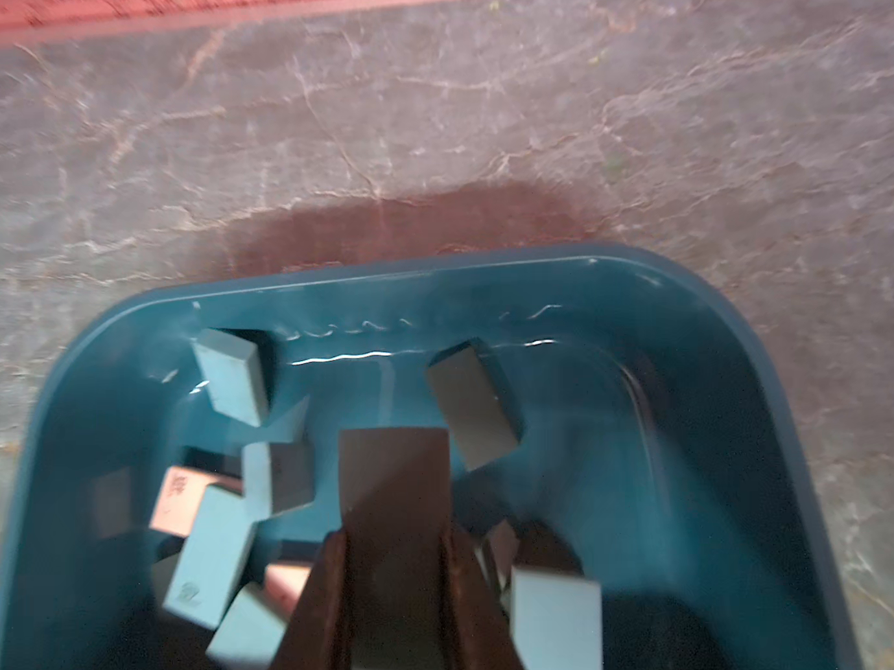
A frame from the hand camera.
Query: I'm curious how long the white eraser at [227, 357] is. Report lengths in centimeters. Answer in JSON.
Result: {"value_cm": 4.6}
